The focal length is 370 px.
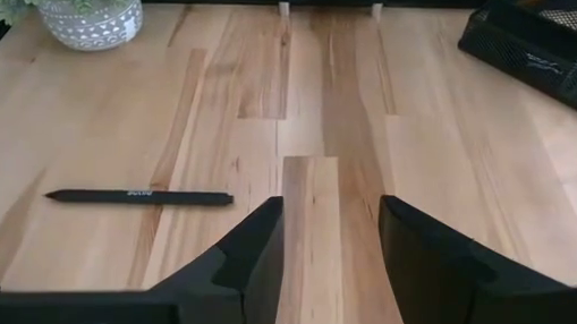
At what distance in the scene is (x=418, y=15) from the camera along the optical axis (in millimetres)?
411

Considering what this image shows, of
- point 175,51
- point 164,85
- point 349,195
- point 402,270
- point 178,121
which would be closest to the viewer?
point 402,270

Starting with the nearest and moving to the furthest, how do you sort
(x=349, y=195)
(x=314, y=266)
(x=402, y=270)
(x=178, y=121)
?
(x=402, y=270) < (x=314, y=266) < (x=349, y=195) < (x=178, y=121)

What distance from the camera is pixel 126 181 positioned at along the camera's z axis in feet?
0.952

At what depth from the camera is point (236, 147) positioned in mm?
307

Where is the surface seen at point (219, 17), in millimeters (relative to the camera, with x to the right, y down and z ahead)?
(-78, -164, 412)

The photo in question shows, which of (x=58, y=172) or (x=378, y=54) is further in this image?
(x=378, y=54)

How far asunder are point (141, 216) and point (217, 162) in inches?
2.72

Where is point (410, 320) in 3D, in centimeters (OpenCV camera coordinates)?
(2.8, 3.6, 8.4)

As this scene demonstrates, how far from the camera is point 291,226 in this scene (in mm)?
266

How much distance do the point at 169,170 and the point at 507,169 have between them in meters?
0.271

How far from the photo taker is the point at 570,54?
32.6cm

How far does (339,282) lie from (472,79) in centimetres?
24.1

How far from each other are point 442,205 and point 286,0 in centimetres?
27.1

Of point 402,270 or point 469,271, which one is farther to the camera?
point 402,270

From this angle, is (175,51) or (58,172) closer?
(58,172)

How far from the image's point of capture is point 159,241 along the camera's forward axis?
262mm

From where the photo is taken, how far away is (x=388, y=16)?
1.345ft

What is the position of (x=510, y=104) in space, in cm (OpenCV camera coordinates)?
(20.5, -5.3, 32.9)

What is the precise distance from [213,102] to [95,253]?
0.155m

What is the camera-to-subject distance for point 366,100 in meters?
0.336

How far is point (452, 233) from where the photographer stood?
78 millimetres

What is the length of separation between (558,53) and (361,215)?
250 millimetres
